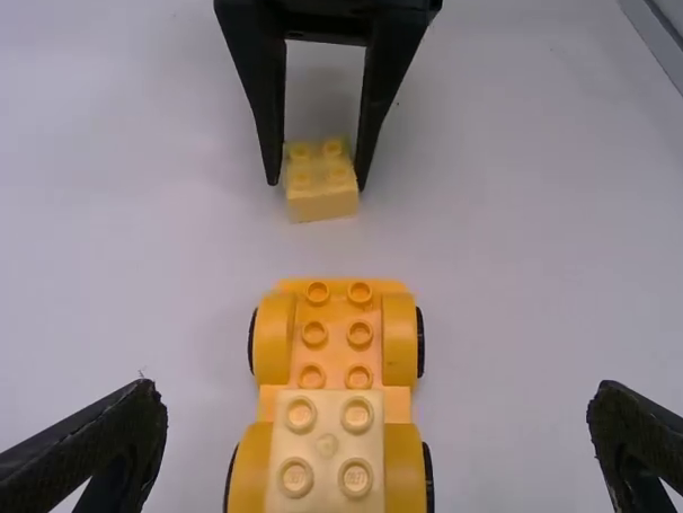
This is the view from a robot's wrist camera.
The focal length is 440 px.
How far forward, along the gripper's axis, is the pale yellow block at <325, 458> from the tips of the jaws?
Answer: 0.012 meters
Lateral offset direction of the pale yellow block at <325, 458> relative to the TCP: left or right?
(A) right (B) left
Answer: (B)
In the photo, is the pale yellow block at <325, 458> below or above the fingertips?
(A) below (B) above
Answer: (A)
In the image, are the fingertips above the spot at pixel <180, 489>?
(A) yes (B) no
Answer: (A)
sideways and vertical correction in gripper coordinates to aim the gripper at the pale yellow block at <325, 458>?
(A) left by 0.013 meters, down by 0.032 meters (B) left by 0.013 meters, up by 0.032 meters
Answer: (A)
